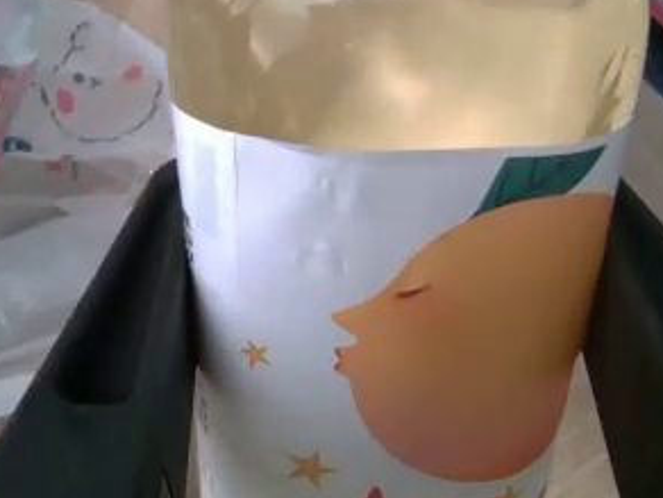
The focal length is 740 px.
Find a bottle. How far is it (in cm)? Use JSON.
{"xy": [400, 146], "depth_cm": 7.9}
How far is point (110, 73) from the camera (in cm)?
39.4
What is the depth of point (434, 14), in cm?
7.6
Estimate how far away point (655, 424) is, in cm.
8.1
